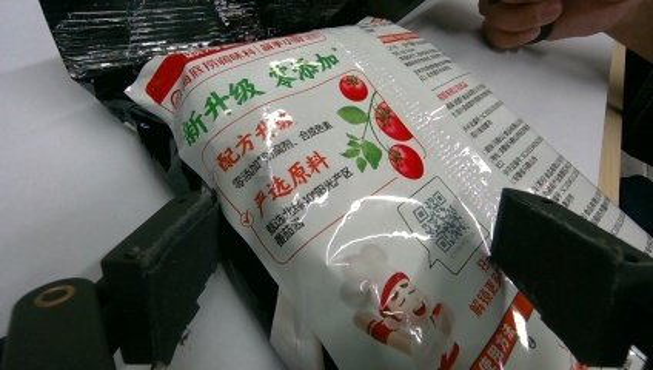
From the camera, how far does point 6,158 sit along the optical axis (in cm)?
10.0

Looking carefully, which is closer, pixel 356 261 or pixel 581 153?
pixel 356 261

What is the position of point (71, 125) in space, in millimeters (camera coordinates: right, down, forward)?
(-86, -20, 112)

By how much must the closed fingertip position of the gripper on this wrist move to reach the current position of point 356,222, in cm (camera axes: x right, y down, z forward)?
(-0.2, 0.2, -3.2)

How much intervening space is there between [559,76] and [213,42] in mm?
261

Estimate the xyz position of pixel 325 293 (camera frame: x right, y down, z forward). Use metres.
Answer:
(0.000, 0.024, 0.075)

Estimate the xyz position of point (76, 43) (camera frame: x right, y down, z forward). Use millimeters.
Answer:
(-75, -42, 100)

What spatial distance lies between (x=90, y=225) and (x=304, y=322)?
0.07 m

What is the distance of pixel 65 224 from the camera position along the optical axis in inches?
3.77

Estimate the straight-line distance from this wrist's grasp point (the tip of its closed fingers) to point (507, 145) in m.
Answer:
0.06

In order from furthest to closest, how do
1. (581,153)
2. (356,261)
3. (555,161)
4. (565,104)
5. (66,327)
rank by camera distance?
1. (565,104)
2. (581,153)
3. (555,161)
4. (356,261)
5. (66,327)

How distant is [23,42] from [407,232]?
15.1cm

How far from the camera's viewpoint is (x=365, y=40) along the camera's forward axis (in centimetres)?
12.2

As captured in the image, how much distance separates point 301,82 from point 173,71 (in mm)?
36

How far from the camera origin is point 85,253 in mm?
94

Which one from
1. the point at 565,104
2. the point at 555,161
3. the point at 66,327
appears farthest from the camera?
the point at 565,104

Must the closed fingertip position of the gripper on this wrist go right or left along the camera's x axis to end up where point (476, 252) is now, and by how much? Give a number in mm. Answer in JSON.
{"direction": "right", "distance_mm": 30}

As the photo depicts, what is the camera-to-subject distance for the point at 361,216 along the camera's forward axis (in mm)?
82

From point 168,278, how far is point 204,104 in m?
0.05

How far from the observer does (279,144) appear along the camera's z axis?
8.4 cm

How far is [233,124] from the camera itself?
0.09 metres

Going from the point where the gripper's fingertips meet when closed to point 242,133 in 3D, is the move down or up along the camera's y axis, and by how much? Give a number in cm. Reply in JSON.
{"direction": "up", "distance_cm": 2.0}

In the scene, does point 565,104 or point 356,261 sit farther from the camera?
point 565,104

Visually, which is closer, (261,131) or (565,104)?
(261,131)

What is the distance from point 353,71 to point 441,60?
2.00 inches

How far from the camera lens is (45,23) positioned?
0.13m

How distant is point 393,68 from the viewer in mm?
116
